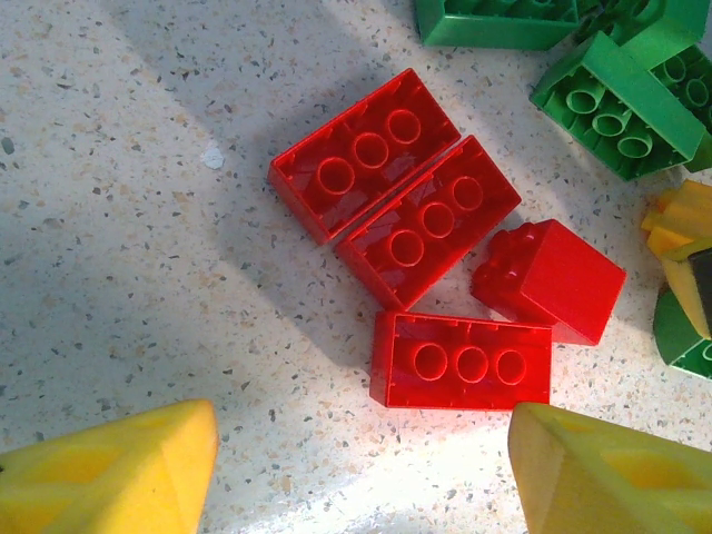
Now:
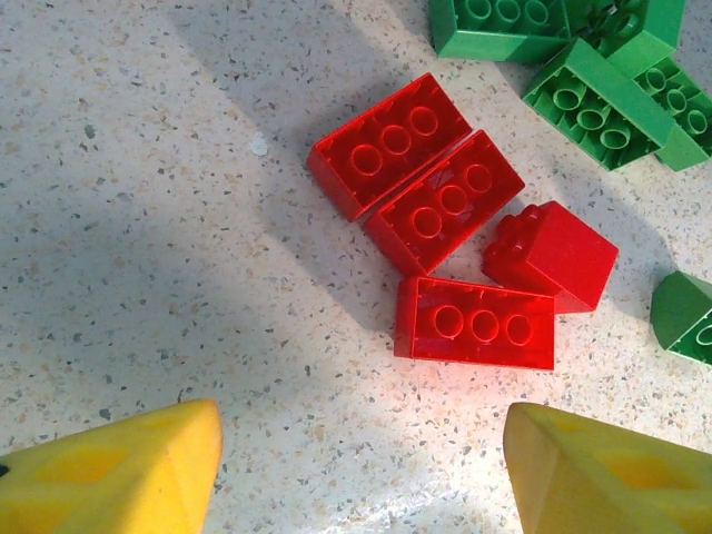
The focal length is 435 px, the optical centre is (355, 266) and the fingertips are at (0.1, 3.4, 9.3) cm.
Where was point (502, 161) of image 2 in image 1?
[495, 172]
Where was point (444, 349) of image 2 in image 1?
[425, 394]
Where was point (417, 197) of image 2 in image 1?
[396, 217]
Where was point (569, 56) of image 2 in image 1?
[586, 53]
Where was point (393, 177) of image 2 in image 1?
[367, 195]
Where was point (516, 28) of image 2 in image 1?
[515, 10]
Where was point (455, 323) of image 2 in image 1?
[438, 363]
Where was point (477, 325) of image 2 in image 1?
[463, 364]
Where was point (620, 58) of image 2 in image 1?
[636, 47]
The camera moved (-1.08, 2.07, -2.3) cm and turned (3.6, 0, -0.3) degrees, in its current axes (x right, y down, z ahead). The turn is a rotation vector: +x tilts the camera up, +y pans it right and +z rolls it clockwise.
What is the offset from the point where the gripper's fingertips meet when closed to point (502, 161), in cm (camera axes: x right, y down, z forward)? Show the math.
Match in image 1: (495, 172)
Lens distortion: small
Without the rotation = (495, 172) rotated by (-3.6, 0, 0.3) degrees = (494, 201)
Shift in y = 201 - 161 = 40 px
Pixels from centre = 201 - 266 = -65 px
Depth = (focal length · move down - pixels from centre · move ahead) / shift = (435 · 2.07 - (-65) · (-2.3)) / 40 = (900.45 - 149.5) / 40 = 750.95 / 40 = 18.8 cm
Right of the camera = (x - centre x) · depth / focal length = (502 - 355) · 18.8 / 435 = 6.4 cm
Down from the camera = (y - centre y) · depth / focal length = (161 - 266) · 18.8 / 435 = -4.5 cm
Offset = (right, down, depth) - fingertips = (6.4, -4.5, 18.8) - (0.1, 3.4, 9.3) = (6.3, -7.9, 9.5) cm
Would the fingertips close on that exact spot? no
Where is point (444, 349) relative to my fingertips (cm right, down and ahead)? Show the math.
Match in image 1: (425, 394)
Lens distortion: small
Without the rotation = (425, 394) rotated by (-3.6, 0, 0.3) degrees = (426, 425)
Shift in y = 425 - 349 = 76 px
Pixels from centre = 425 - 266 = 159 px
Depth = (focal length · move down - pixels from centre · move ahead) / shift = (435 · 2.07 - 159 · (-2.3)) / 76 = (900.45 - (-365.7)) / 76 = 1266.15 / 76 = 16.7 cm
Right of the camera = (x - centre x) · depth / focal length = (444 - 355) · 16.7 / 435 = 3.4 cm
Down from the camera = (y - centre y) · depth / focal length = (349 - 266) · 16.7 / 435 = 3.2 cm
Offset = (right, down, depth) - fingertips = (3.4, 3.2, 16.7) - (0.1, 3.4, 9.3) = (3.3, -0.2, 7.4) cm
Would the fingertips close on that exact spot? no
